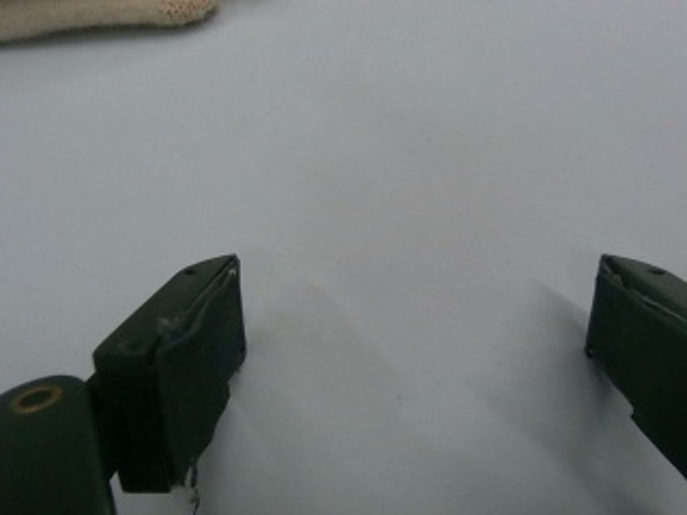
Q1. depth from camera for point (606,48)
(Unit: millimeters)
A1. That's 175 mm.

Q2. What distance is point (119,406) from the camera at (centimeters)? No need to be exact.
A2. I'd say 7 cm.

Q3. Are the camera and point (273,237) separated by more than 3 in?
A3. yes

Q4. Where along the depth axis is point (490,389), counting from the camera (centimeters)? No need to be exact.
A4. It's 12 cm away.

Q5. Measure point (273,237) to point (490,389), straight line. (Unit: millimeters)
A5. My estimate is 77 mm.

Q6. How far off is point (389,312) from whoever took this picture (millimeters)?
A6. I'd say 130 mm.

